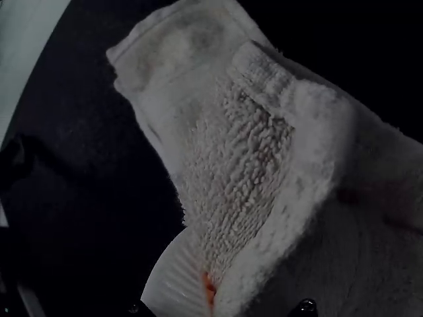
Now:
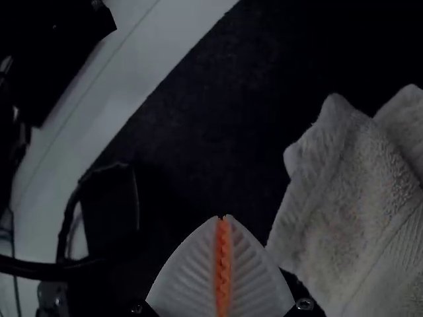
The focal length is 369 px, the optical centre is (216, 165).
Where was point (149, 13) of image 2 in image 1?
[22, 30]
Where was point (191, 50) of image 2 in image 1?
[46, 43]
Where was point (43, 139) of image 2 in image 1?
out of view
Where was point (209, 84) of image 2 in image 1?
[57, 59]
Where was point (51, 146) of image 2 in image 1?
out of view
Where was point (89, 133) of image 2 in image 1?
out of view
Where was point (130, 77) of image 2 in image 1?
[14, 80]
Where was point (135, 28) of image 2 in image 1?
[15, 45]
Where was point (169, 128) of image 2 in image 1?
[37, 100]
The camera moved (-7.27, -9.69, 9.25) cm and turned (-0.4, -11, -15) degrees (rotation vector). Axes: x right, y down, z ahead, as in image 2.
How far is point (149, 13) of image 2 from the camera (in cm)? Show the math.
Match in image 1: (22, 30)
Lens distortion: too large to triangulate
Depth by eye ≈ 47.9 cm
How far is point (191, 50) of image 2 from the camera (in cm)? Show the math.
Match in image 1: (46, 43)
Lens distortion: too large to triangulate
Depth by eye ≈ 36.5 cm
